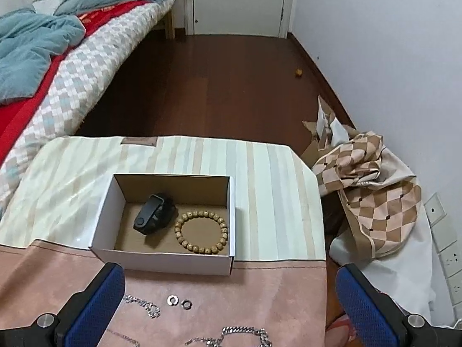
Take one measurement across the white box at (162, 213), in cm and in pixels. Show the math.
Real size ~ 13.4 cm
Edge pixels: (161, 272), (164, 174)
Size in the image = sqrt((164 - 161)**2 + (272 - 174)**2) = 98 px
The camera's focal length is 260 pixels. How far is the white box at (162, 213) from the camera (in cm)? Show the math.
Distance = focal length * real size / size in the image = 260 * 13.4 / 98 = 35.6 cm
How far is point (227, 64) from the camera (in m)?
1.640
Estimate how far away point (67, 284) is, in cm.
30.7
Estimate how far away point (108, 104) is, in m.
1.309
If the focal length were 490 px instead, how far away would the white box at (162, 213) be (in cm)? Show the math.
Distance = focal length * real size / size in the image = 490 * 13.4 / 98 = 67.0 cm
